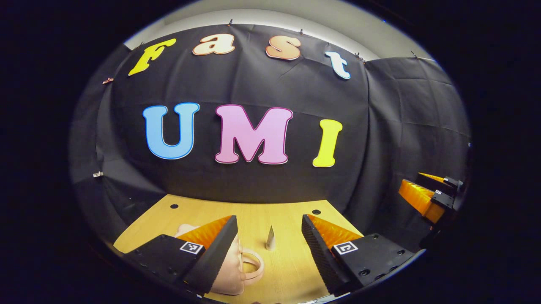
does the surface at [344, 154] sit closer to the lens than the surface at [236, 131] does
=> no
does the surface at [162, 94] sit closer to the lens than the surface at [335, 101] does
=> yes
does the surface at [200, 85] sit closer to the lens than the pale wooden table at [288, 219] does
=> yes
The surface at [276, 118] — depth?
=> Approximately 62.2cm.
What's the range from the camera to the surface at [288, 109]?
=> It's about 62.5cm away.
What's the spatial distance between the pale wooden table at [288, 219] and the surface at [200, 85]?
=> Just about 89.8cm.
